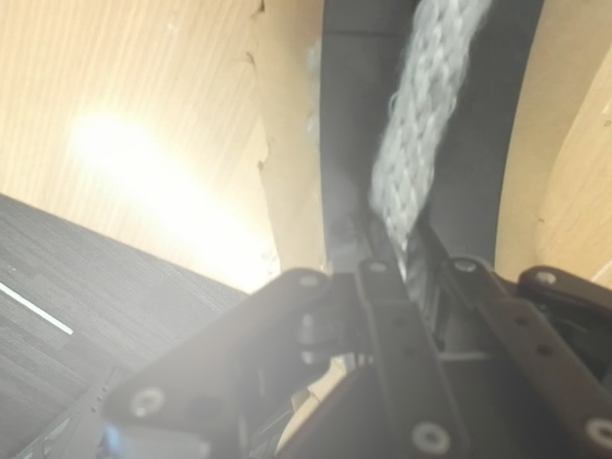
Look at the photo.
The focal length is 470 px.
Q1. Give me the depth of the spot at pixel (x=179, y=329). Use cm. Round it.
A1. 140 centimetres.

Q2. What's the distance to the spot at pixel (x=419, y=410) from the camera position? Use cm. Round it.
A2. 7 centimetres.

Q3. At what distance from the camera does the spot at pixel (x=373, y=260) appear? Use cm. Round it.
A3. 13 centimetres.

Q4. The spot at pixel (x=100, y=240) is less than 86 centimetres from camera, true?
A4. No.

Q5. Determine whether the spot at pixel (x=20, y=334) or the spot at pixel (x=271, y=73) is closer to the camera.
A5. The spot at pixel (x=271, y=73).

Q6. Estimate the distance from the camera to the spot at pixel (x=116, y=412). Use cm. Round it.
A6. 8 centimetres.

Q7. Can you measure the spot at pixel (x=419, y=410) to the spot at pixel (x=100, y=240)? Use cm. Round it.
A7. 132 centimetres.

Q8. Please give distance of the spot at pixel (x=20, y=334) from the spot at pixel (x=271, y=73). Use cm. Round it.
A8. 155 centimetres.

